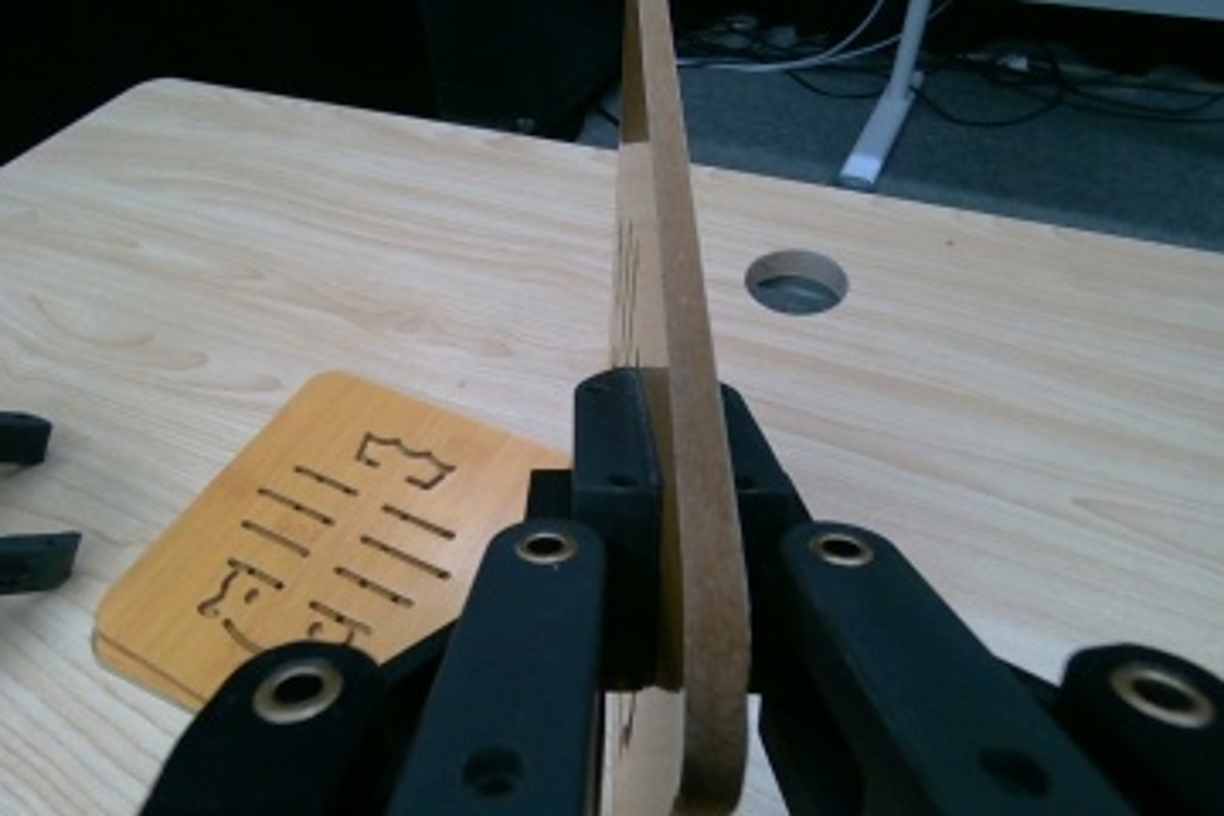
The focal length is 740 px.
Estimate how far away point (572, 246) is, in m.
0.401
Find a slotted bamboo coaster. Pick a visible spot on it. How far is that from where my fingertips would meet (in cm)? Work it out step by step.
Where the fingertips would meet: at (648, 450), depth ≈ 11.2 cm
Slotted bamboo coaster: at (324, 549), depth ≈ 28.1 cm
Ahead = object depth − fingertip depth = 28.1 − 11.2 = 16.9 cm
Right of the fingertips ≈ -11.0 cm
Down from the fingertips ≈ 4.7 cm
Distance = √(ahead² + right² + down²) = √(16.9² + (-11.0)² + 4.7²) = 20.7 cm
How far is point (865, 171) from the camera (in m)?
1.429
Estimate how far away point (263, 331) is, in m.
0.380
